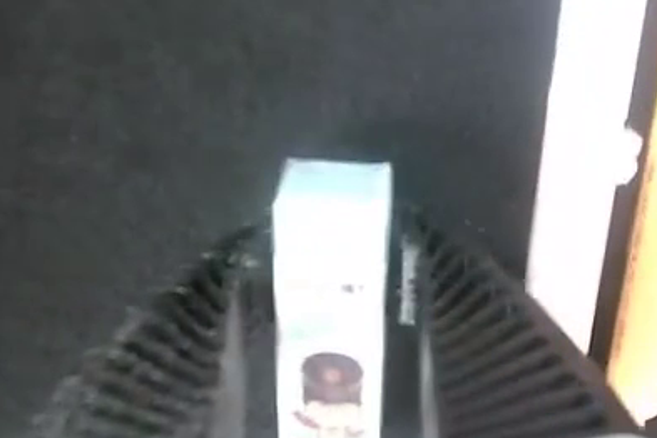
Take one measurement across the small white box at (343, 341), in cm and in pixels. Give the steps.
Physical size ≈ 1.7 cm
Endpoints: (278, 338), (384, 343)
Size in the image = √((384 − 278)² + (343 − 338)²) = 106 px
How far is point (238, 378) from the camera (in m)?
0.099
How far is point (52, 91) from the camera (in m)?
0.125
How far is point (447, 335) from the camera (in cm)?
10.1
